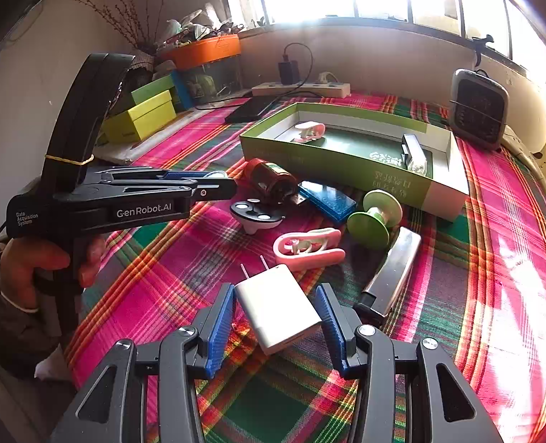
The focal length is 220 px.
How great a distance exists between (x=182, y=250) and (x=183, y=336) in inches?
4.70

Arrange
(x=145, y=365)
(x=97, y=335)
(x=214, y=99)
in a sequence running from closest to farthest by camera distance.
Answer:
(x=145, y=365), (x=97, y=335), (x=214, y=99)

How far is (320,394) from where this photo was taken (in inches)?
3.55

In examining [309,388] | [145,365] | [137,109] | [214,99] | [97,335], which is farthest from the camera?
[214,99]

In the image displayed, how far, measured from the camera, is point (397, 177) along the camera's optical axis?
16.2 cm

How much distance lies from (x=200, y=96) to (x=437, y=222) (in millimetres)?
694

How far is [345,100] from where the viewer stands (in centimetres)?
39.7

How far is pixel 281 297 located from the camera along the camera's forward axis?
10.5 centimetres

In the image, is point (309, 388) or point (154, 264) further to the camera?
point (154, 264)

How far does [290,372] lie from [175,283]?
11.0cm

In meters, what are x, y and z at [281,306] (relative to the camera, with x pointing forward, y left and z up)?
(0.102, -0.004, -0.041)

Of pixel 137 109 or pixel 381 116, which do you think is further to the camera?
pixel 137 109

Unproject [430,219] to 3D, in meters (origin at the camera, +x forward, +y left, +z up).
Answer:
(0.159, -0.139, 0.004)

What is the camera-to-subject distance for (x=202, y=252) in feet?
0.577

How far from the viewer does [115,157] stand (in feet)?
1.504

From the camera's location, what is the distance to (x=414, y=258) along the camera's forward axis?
0.131 metres

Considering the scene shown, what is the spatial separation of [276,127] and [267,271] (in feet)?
0.768

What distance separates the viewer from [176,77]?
0.517m

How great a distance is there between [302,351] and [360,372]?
55 millimetres

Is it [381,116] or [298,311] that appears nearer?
[298,311]

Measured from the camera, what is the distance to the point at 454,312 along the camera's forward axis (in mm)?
101

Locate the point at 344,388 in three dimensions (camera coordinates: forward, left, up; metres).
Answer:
(0.090, -0.039, -0.091)

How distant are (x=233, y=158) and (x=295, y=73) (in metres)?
0.375
